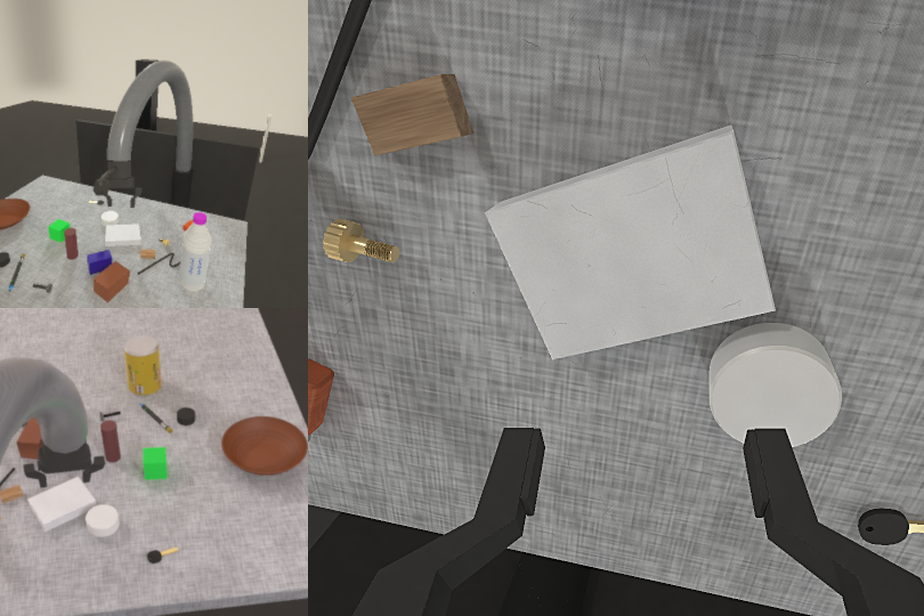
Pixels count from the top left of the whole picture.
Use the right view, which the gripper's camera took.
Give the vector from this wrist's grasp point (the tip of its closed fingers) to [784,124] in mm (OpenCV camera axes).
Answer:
(55, -108, 35)

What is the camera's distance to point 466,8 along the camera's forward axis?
0.18 metres

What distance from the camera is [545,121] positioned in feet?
0.64

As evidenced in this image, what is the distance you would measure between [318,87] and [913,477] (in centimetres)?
33.2

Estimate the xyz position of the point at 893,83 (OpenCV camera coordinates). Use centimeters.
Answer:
(9.9, -7.9, 16.7)

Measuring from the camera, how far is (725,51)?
6.76 inches

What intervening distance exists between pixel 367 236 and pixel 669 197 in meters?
0.15

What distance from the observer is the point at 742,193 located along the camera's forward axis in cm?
17.3

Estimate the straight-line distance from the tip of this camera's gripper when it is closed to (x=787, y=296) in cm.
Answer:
10.4

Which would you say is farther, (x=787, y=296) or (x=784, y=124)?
(x=787, y=296)

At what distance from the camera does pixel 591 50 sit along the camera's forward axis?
0.588ft

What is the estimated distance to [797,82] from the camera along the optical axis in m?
0.17

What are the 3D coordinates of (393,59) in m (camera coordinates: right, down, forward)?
(-0.089, -0.099, 0.193)

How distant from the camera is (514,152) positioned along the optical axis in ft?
0.66

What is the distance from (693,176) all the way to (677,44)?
0.05 metres

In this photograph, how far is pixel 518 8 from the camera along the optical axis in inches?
6.98

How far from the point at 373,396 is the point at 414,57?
0.18 m

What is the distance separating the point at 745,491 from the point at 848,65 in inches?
8.33

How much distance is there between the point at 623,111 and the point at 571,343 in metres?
0.10

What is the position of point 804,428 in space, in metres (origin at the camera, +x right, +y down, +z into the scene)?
(0.084, 0.054, 0.211)

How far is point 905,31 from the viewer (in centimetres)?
16.0
